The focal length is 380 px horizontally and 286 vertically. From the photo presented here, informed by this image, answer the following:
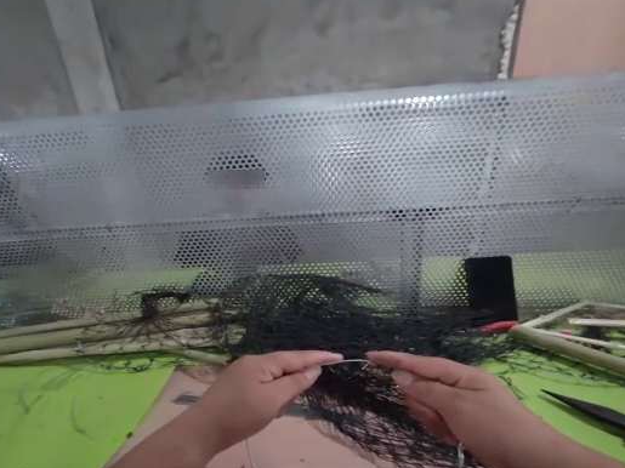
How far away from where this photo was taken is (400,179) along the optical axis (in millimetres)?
1999

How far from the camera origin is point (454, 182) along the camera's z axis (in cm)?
204.9

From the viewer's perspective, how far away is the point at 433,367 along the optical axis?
295 mm

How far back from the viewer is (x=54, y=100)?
198.2 cm

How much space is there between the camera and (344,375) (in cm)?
50.9

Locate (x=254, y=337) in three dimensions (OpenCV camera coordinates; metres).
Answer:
(-0.097, 0.227, 0.599)

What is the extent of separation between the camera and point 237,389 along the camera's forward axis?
260 millimetres

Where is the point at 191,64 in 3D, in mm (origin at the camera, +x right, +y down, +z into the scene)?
(-645, -1121, 2297)

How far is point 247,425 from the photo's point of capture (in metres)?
0.240

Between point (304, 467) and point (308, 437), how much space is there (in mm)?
54

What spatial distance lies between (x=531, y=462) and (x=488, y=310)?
0.497 meters

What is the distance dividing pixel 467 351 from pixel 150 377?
484mm

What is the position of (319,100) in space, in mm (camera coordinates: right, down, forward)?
(19, -894, 2350)

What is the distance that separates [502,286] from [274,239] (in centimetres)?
107.6

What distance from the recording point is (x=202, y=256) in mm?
1577

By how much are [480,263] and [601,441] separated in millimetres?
411

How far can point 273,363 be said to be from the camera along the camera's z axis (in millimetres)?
287
